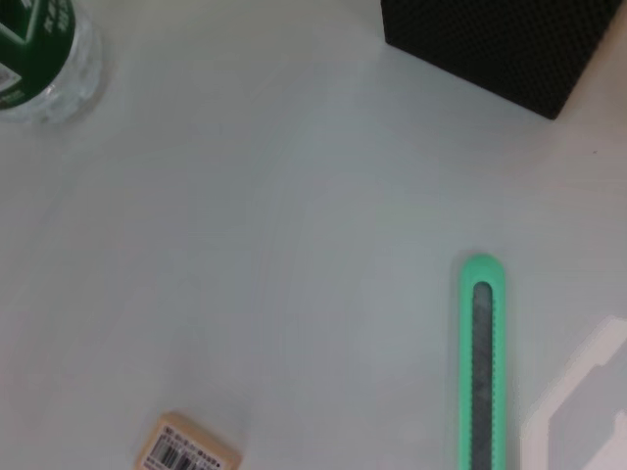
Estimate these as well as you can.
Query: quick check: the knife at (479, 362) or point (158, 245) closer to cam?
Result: The knife at (479, 362)
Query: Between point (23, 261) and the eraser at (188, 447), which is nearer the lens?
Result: The eraser at (188, 447)
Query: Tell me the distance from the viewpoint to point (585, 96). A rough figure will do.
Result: Around 215 mm
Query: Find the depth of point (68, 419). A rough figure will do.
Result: Around 227 mm
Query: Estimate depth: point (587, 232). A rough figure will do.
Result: Around 207 mm
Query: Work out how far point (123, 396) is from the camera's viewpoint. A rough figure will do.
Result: Around 225 mm
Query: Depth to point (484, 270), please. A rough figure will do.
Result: Around 209 mm
